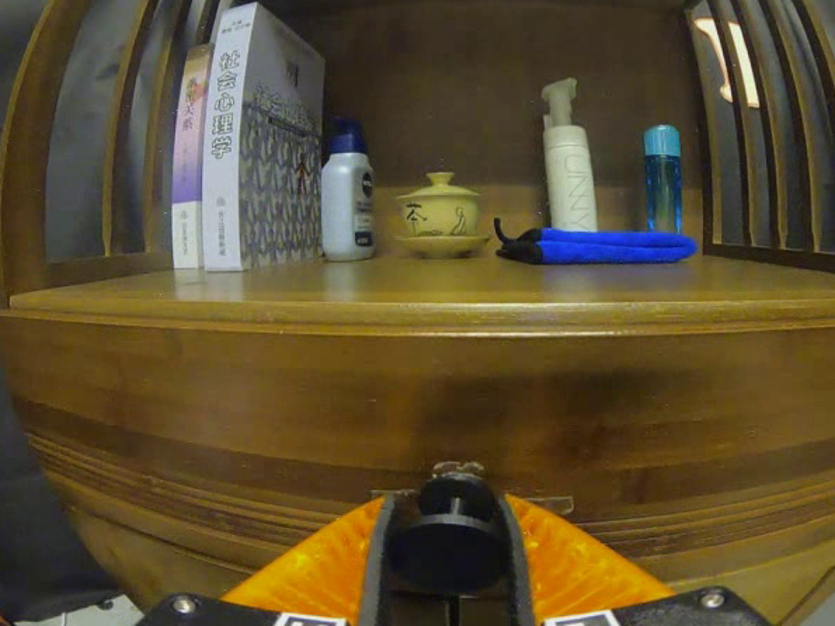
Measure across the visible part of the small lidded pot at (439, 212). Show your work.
True size ≈ 7.1 cm
Opposite edges: (399, 214), (480, 214)
Apparent size = 480 - 399 = 81 px
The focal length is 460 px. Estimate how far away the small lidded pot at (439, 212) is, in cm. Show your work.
Depth = focal length · true size / apparent size = 460 · 7.1 / 81 = 40.3 cm
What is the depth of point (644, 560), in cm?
16.7
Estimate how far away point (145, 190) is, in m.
0.318
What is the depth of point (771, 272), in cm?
25.9
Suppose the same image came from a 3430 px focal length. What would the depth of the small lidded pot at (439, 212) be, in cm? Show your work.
Depth = focal length · true size / apparent size = 3430 · 7.1 / 81 = 300.7 cm
